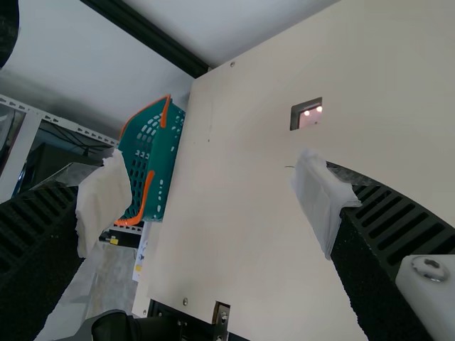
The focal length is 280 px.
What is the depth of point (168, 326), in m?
0.555
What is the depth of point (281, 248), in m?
0.443
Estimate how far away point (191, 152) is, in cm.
70.8
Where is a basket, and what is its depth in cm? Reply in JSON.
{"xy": [153, 160], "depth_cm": 71.5}
